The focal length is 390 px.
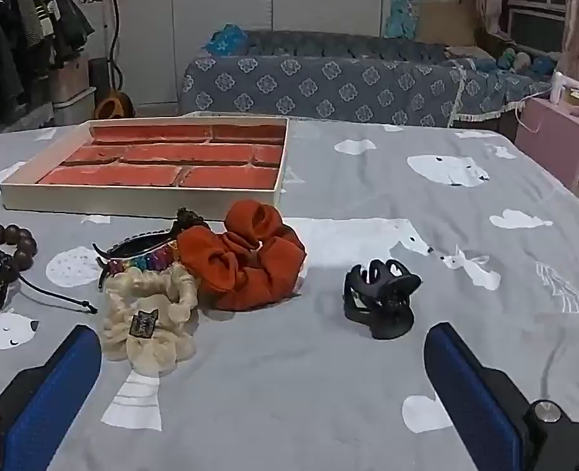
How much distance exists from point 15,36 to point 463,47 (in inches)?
137.26

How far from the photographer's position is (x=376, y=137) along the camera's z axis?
580 mm

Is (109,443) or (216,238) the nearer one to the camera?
(109,443)

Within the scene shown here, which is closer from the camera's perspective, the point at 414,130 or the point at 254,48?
the point at 414,130

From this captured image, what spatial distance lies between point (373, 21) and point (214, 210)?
3.568 meters

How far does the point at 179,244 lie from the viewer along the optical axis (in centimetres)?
27.6

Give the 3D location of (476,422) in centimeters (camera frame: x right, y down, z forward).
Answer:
(4.3, 4.2, 7.4)

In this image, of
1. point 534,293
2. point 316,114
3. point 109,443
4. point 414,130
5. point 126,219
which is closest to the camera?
point 109,443

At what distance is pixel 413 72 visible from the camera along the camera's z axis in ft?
5.227

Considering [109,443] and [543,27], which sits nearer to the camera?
[109,443]

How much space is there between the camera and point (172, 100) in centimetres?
351.4

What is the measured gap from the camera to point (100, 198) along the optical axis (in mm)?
365

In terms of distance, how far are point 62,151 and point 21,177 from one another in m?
0.105

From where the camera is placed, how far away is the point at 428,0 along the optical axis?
3135mm

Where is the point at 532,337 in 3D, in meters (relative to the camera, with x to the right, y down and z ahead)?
(0.178, 0.075, 0.240)

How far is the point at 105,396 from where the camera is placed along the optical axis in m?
0.197

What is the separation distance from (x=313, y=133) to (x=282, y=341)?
0.418 m

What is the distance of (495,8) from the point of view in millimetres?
2681

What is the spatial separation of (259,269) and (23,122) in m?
2.467

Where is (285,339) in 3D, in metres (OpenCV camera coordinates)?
(-0.002, 0.067, 0.248)

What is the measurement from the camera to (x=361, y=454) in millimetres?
178

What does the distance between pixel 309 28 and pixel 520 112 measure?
2.244 m

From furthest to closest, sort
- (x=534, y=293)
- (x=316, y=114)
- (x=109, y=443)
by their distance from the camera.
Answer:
1. (x=316, y=114)
2. (x=534, y=293)
3. (x=109, y=443)
